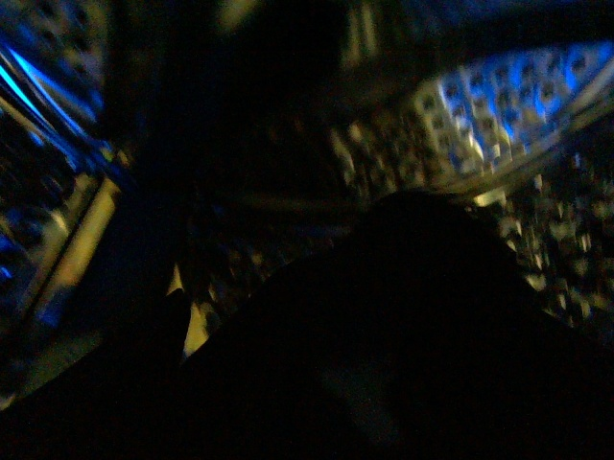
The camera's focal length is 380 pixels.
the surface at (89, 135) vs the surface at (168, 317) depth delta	20 cm
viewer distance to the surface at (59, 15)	23 cm
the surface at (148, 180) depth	31 cm
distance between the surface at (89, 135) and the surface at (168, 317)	25 cm
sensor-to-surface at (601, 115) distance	31 cm
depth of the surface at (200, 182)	33 cm
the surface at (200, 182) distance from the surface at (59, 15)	15 cm
